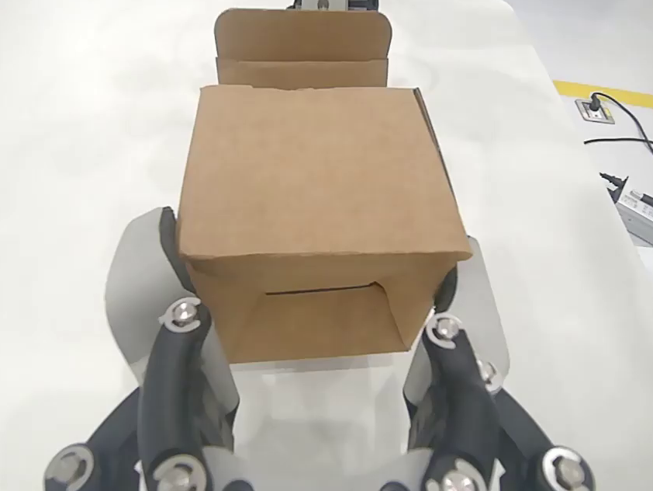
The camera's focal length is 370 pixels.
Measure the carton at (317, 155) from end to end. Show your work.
Real span ≈ 13.0 cm
Endpoints: (310, 12), (329, 356)
Span in the image = sqrt((329 - 310)^2 + (356 - 12)^2) = 345 px
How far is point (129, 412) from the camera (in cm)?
8.4
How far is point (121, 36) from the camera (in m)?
0.343
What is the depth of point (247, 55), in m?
0.139
